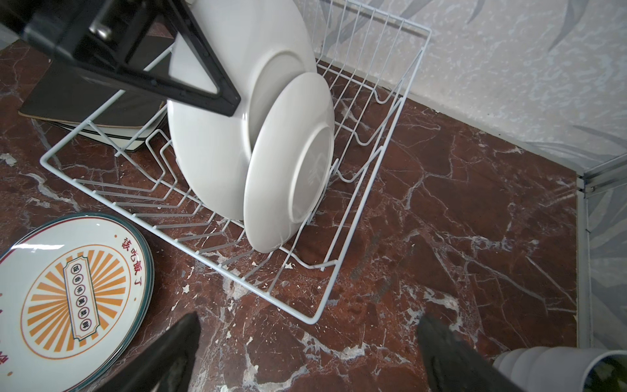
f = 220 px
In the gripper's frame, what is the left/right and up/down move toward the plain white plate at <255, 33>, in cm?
3.4 cm left and 11.6 cm up.
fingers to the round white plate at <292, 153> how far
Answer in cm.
13.6 cm.
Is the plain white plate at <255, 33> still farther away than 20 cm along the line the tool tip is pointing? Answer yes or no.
No.
